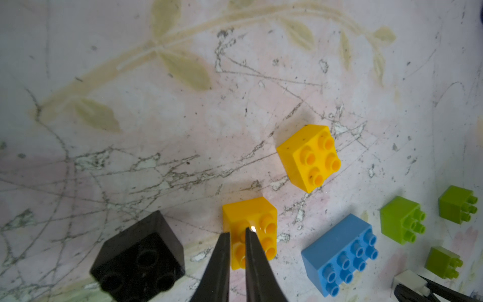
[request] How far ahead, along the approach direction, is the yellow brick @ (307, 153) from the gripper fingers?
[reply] approx. 0.028 metres
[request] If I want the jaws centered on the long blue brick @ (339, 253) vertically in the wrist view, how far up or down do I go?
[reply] down by 0.047 metres
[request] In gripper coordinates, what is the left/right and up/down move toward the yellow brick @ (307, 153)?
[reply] right by 0.042 metres; up by 0.038 metres
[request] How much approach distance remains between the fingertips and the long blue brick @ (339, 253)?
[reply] approx. 0.024 metres
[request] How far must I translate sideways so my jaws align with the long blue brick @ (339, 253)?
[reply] right by 0.083 metres
